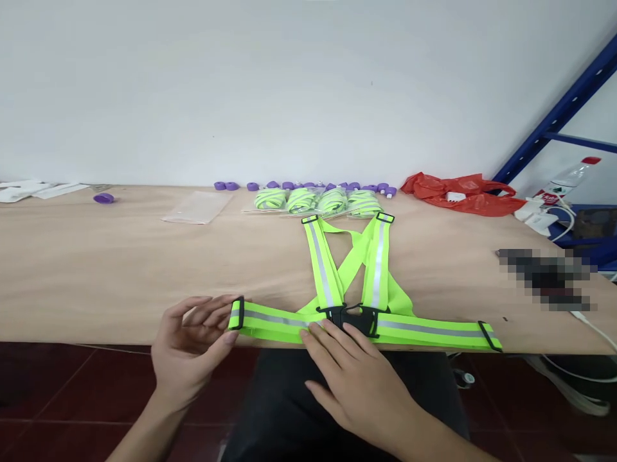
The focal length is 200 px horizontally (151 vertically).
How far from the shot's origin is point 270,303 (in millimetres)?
339

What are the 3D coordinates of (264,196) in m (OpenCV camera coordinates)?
(-0.127, -0.132, 0.589)

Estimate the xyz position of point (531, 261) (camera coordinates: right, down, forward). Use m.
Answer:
(0.463, 0.085, 0.383)

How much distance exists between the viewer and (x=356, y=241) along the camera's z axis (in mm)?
438

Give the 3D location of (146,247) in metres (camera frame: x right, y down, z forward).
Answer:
(-0.354, 0.049, 0.463)

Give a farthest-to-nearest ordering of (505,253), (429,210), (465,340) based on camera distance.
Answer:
(429,210), (505,253), (465,340)

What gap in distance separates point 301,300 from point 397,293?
0.161 m

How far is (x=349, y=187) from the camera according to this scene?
0.649 metres

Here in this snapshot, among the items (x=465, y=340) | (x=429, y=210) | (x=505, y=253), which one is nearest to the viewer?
(x=465, y=340)

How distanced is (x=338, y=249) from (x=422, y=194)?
410 mm

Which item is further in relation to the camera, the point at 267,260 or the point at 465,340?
the point at 267,260

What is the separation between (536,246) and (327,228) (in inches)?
20.57

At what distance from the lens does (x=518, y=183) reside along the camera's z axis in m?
0.698

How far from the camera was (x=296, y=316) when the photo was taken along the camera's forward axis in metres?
0.307

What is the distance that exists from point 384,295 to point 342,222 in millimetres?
268

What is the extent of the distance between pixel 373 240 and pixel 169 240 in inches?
18.66

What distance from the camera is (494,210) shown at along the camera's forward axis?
0.553 meters

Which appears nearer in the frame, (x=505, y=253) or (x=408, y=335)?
(x=408, y=335)

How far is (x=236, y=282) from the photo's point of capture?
0.383 metres

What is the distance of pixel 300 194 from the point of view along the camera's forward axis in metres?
0.593

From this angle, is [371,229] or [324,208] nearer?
[371,229]

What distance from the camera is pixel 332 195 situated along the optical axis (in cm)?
57.8

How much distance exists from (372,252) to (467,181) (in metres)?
0.544
